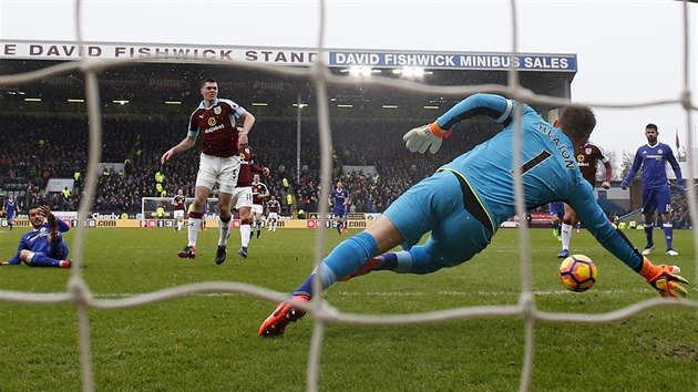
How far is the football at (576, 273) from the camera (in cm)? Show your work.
Opposite edges: (559, 273), (597, 273)
Real size ≈ 20.4 cm
Size in pixels = 597 - 559 = 38 px
Focal length ≈ 630 px
Depth = focal length * real size / size in pixels = 630 * 20.4 / 38 = 338.2 cm
